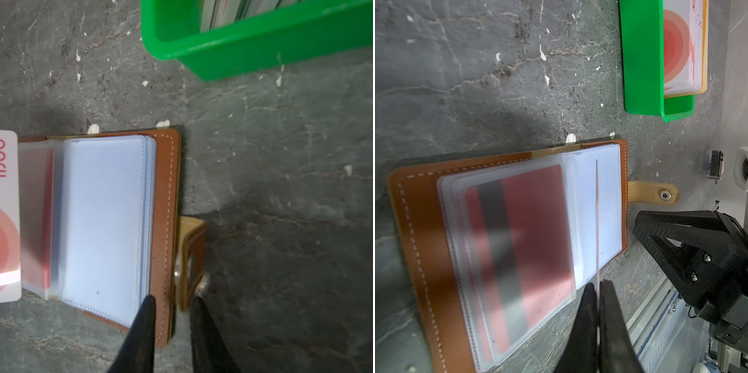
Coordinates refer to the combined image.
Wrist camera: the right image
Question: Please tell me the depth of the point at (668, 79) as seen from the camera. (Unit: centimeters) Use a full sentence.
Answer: The distance between the lens and the point at (668, 79) is 16.1 cm.

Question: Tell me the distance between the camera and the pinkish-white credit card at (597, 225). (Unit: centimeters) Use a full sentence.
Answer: The pinkish-white credit card at (597, 225) lies at roughly 16.6 cm from the camera.

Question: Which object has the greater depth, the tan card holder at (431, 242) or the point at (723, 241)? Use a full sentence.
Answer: Of the tan card holder at (431, 242) and the point at (723, 241), the one sitting further away is the point at (723, 241).

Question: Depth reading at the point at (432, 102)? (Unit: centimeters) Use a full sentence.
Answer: The distance between the lens and the point at (432, 102) is 9.6 cm.

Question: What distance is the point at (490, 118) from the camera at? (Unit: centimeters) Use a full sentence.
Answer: Relative to the camera, the point at (490, 118) sits at a depth of 11.1 cm.

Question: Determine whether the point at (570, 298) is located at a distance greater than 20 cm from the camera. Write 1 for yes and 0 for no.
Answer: 0

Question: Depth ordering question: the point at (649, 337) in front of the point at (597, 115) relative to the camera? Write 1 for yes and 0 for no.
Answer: 0

